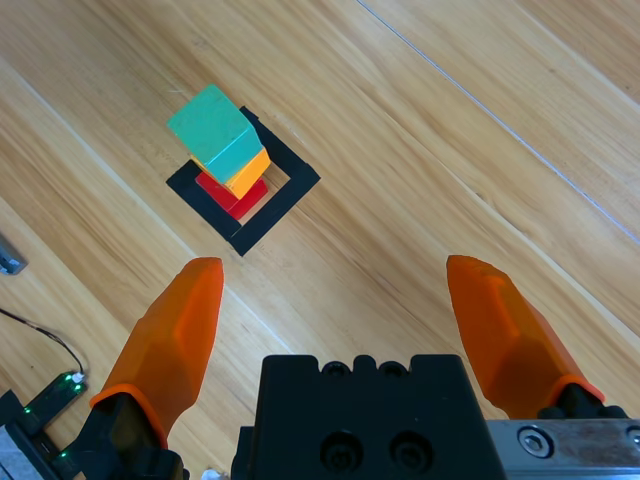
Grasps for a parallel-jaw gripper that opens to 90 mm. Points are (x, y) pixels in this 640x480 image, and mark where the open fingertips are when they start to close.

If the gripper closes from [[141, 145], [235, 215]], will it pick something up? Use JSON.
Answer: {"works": false, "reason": "slips"}

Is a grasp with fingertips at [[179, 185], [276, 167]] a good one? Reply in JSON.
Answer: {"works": false, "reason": "slips"}

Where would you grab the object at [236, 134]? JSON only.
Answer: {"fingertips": [[191, 176], [257, 115]]}

